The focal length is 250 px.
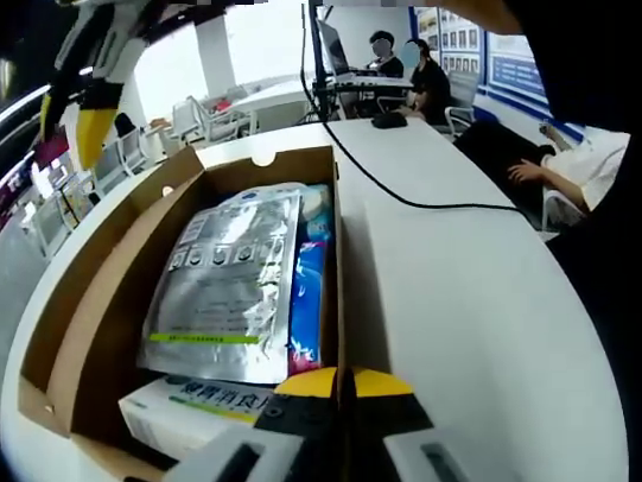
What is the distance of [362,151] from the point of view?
0.467 m

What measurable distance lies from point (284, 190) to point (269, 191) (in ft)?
0.050

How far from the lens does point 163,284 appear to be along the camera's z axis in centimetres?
16.8

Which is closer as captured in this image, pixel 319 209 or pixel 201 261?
pixel 201 261

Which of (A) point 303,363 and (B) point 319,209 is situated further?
(B) point 319,209

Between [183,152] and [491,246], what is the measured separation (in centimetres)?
40.2

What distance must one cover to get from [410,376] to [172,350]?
0.530 feet

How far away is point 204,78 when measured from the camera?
3.504 meters

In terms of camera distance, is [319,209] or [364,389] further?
[319,209]

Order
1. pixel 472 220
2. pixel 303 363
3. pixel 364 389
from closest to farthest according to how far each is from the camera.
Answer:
pixel 364 389
pixel 303 363
pixel 472 220

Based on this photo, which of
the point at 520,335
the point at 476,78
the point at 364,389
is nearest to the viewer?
the point at 364,389

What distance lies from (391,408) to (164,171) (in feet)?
1.201

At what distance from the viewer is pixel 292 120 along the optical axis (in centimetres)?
223.0

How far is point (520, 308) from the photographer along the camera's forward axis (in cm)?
16.7

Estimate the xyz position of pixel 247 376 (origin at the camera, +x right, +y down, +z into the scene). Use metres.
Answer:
(-0.040, 0.070, 0.112)

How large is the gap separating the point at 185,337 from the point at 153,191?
0.266 metres

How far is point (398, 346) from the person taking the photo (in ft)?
0.557

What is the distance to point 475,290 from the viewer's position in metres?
0.194

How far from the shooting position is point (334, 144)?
0.523 metres

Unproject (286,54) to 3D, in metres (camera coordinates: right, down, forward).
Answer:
(-0.621, -3.113, 3.275)

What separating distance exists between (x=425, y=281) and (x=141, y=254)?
25.1cm

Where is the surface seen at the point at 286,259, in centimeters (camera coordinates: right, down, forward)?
(-2.3, 1.2, 16.7)

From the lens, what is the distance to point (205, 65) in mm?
3363
